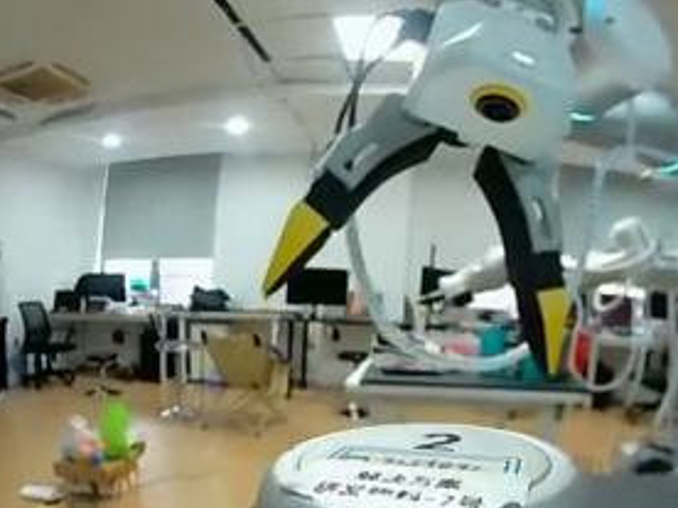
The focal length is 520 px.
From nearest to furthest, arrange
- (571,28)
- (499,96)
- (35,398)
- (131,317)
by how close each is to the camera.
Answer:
(499,96) → (571,28) → (35,398) → (131,317)

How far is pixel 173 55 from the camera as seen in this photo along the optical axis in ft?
11.207

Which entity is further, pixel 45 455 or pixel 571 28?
pixel 45 455

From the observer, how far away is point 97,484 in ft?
7.117

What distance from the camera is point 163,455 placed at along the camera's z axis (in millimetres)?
2868

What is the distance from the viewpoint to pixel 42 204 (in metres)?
5.002

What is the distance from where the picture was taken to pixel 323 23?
9.919 ft

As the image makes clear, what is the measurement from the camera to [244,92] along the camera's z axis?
13.401ft

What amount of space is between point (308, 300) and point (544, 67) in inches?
180.89

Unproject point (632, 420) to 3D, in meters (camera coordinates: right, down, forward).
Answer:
(2.428, 1.325, 3.661)

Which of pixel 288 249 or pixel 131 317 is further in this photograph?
pixel 131 317

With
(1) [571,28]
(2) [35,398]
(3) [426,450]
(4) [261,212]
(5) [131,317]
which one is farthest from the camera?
(4) [261,212]

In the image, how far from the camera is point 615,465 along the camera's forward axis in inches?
80.54

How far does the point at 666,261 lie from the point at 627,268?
50.4 centimetres

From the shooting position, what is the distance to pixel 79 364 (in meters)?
5.100

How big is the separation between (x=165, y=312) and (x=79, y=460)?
2.817 meters

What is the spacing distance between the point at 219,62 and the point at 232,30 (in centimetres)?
49.8

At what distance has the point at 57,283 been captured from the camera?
5.236 metres

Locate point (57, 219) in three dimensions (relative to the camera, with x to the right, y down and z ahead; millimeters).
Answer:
(-3145, -541, 5230)

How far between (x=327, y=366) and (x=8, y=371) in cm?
333.2

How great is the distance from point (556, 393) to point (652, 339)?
121.54 inches

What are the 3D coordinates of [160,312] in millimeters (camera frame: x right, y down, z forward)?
(-1763, 504, 4913)
